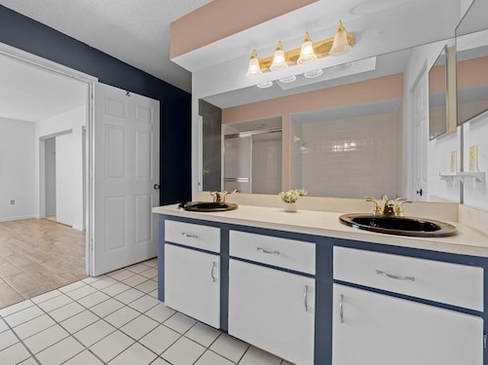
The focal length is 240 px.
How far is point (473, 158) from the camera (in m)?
1.114
